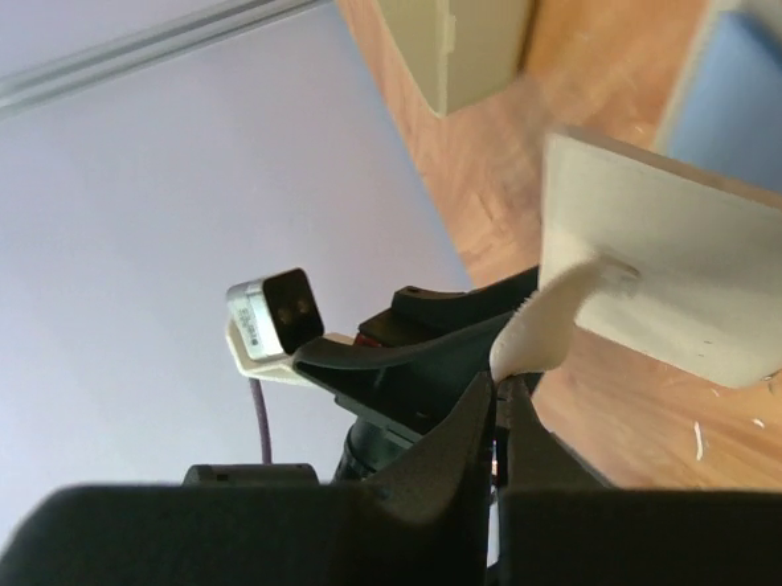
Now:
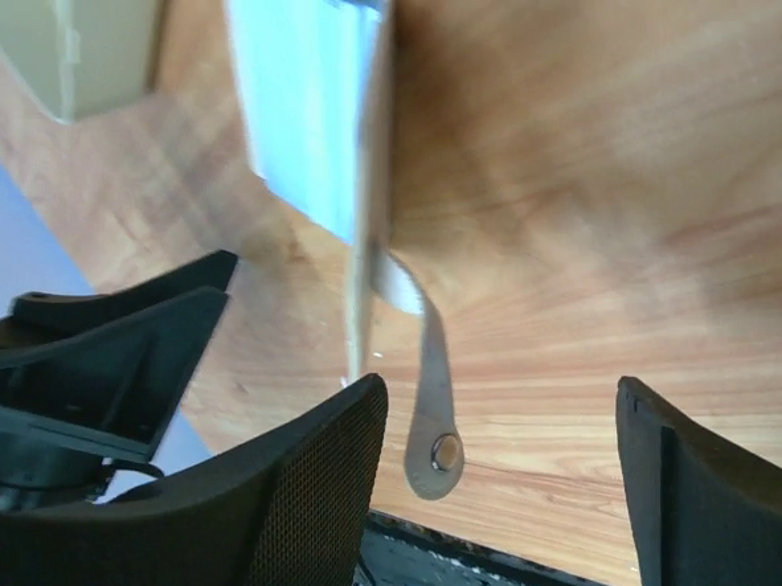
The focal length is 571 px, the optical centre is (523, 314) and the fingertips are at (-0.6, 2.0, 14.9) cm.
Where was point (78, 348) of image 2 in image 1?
[430, 355]
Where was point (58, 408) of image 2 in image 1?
[409, 414]
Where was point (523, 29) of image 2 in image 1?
out of view
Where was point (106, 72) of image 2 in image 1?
[481, 60]
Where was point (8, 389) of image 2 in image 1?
[373, 390]
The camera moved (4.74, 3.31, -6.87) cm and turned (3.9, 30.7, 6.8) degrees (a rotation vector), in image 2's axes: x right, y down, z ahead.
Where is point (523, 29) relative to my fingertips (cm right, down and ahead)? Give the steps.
Match in image 1: out of view, so can't triangulate
Depth ≈ 15.1 cm
Right of the camera = (x - centre x) · depth / focal length = (523 - 523) · 15.1 / 571 = 0.0 cm
Down from the camera = (y - centre y) · depth / focal length = (29 - 314) · 15.1 / 571 = -7.5 cm
Offset = (right, down, depth) - fingertips = (0.0, -7.5, 15.1) - (-0.6, 2.0, 14.9) = (0.6, -9.5, 0.2) cm
Between the fingers? no
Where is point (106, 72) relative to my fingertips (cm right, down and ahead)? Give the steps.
Match in image 1: (481, 60)
Lens distortion: small, but the point shifts too little to triangulate reliably
Depth ≈ 26.7 cm
Right of the camera ≈ -19.8 cm
Down from the camera ≈ -11.5 cm
Offset = (right, down, depth) - fingertips = (-19.8, -11.5, 26.7) - (-0.6, 2.0, 14.9) = (-19.2, -13.5, 11.8) cm
Between the fingers? no
